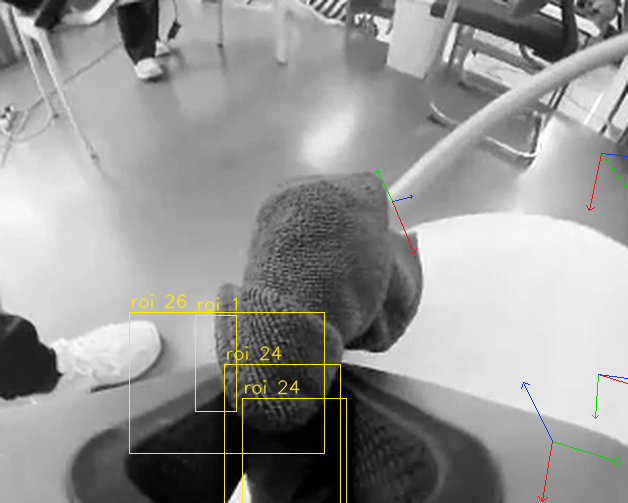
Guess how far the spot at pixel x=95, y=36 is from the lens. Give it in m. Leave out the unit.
1.73
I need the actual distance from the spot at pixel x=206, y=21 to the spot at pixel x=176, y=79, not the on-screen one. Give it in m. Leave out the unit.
1.06
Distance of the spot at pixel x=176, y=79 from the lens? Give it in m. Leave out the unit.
1.24
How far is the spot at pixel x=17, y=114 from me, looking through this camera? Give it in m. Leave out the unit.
1.06
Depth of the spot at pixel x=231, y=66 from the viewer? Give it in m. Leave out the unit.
1.33
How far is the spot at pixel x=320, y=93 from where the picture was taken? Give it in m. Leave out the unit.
1.20
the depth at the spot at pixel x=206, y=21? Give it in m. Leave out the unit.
1.84
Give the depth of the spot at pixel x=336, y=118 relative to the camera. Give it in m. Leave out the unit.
1.09
